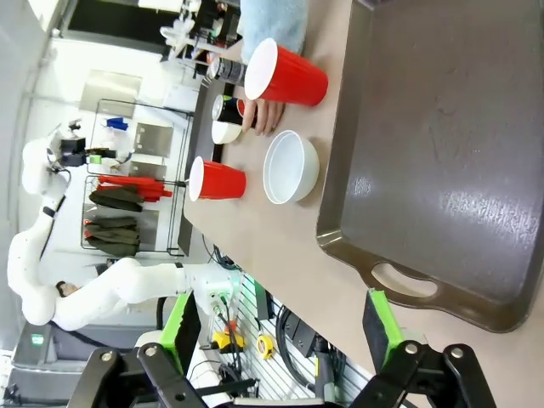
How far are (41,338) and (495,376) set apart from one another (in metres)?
5.38

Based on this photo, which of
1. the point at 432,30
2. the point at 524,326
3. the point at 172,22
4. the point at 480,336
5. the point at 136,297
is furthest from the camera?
the point at 172,22

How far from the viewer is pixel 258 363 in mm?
847

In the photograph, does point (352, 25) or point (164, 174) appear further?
point (164, 174)

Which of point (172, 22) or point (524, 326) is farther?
point (172, 22)

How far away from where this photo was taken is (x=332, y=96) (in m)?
0.44

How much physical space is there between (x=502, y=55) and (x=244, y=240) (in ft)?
1.88

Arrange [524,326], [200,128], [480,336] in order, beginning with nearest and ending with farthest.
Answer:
[524,326] → [480,336] → [200,128]

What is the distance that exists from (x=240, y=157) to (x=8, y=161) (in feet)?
13.00

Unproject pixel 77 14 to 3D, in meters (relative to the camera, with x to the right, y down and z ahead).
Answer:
(-2.935, -2.959, 3.276)

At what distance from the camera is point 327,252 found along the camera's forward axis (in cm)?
38.5

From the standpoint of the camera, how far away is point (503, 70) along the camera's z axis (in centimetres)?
21.2

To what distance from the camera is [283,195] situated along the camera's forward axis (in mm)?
490

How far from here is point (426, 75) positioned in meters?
0.29

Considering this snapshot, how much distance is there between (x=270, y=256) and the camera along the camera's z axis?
22.07 inches

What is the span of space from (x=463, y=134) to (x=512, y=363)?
0.22 metres

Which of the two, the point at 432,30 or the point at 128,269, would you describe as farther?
the point at 128,269

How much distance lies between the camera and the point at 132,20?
12.091 ft

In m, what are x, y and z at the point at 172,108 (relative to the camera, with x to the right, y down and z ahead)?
(-1.387, -1.421, 3.974)

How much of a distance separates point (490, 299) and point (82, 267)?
15.659 ft

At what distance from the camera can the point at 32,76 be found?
3.02m

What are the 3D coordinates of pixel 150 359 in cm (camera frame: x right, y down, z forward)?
(-4.0, 4.8, 8.6)

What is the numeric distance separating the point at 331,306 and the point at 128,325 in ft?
16.24
